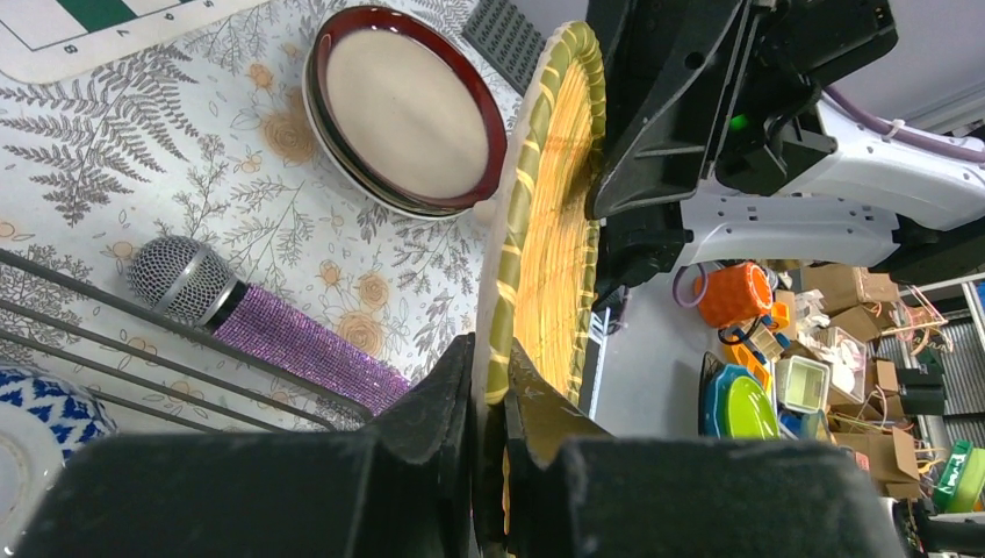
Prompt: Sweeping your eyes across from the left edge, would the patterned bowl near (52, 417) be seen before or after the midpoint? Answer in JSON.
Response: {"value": "before"}

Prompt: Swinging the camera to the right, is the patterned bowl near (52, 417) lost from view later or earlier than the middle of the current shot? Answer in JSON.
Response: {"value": "earlier"}

